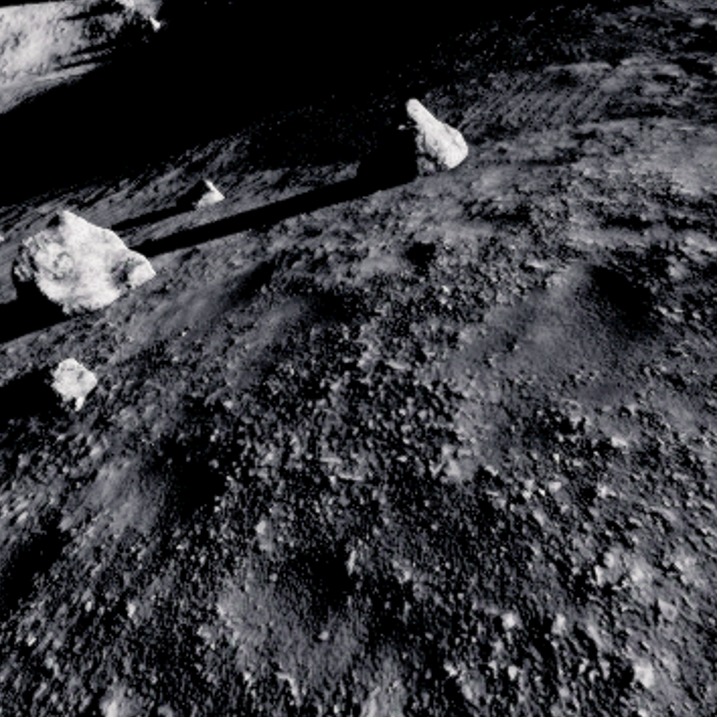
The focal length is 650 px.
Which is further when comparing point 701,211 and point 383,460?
point 701,211

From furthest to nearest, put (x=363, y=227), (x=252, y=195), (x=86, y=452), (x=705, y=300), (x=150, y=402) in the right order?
(x=252, y=195) > (x=363, y=227) > (x=150, y=402) > (x=86, y=452) > (x=705, y=300)

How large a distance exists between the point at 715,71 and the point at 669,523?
10057mm

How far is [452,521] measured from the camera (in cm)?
318

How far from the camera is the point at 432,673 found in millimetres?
2568

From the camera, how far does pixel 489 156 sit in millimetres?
9491

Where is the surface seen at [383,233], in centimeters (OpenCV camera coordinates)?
(32, -144, 741)

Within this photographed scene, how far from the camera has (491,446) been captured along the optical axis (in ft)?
11.6

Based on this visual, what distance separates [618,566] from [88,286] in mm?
7503

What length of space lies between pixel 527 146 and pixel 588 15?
8.99 meters

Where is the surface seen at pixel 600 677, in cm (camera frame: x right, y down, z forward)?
(88, 115, 231)

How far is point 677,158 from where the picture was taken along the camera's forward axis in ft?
22.1

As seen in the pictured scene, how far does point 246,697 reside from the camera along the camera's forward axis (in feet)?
9.18

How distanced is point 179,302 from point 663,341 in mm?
5267

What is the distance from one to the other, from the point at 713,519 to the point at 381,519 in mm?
1566

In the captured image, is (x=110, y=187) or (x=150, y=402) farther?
(x=110, y=187)

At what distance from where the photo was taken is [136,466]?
184 inches

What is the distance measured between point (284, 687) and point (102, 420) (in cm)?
335

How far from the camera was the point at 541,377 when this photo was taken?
12.8 feet

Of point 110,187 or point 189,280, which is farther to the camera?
point 110,187

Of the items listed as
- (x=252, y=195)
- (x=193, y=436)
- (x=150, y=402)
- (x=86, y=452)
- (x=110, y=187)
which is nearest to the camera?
(x=193, y=436)

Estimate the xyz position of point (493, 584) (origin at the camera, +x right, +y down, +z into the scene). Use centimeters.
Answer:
(59, 97, 280)

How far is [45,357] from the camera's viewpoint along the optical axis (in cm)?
716
